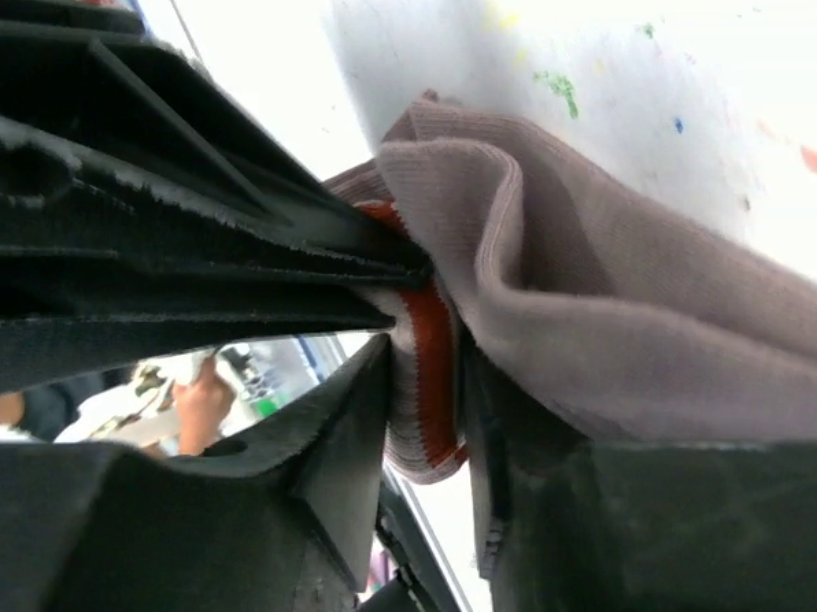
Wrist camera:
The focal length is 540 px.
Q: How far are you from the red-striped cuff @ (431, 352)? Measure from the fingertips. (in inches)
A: About 0.9in
